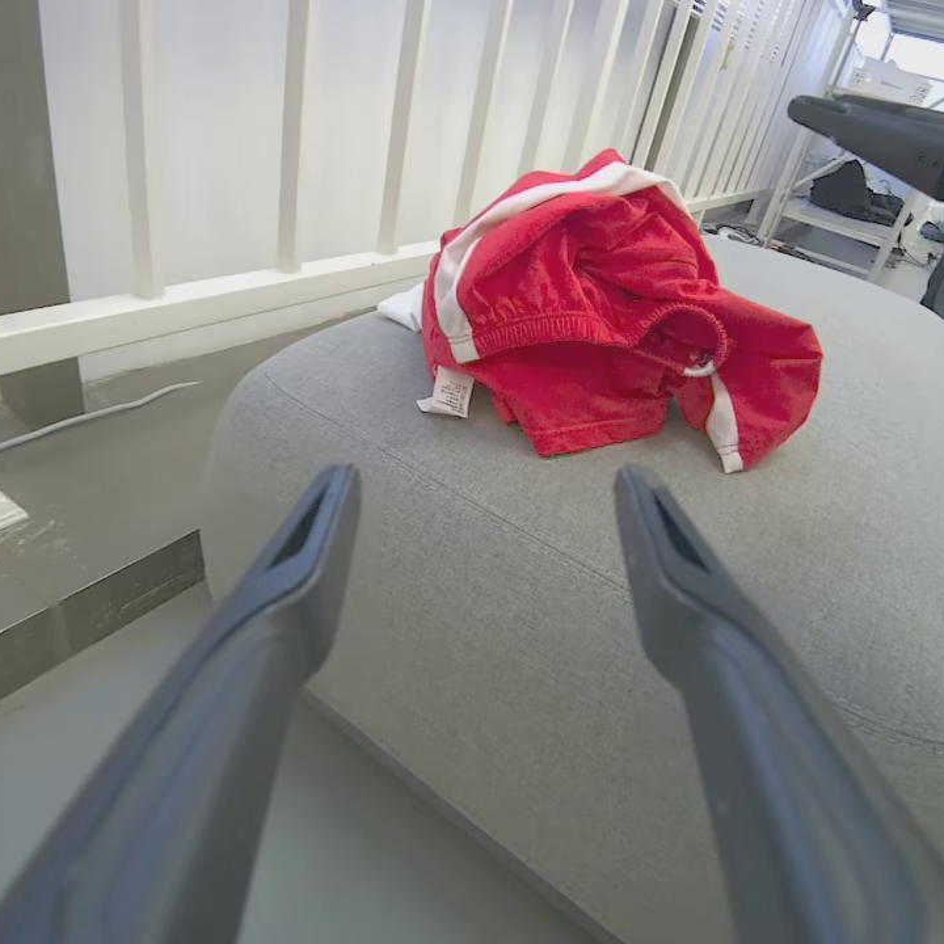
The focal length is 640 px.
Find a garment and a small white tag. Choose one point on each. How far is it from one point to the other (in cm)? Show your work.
Garment: at (585, 319), depth ≈ 35.9 cm
Small white tag: at (450, 395), depth ≈ 40.7 cm
Offset in the image plane ≈ 8.6 cm
Depth offset = 40.7 − 35.9 = 4.8 cm
Distance = √(offset in the image plane² + depth offset²) = √(8.6² + 4.8²) = 9.8 cm
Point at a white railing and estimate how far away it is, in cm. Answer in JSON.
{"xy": [707, 100], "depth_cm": 185.4}
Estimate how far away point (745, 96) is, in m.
2.031
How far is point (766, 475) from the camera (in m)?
0.404
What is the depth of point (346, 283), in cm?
89.0
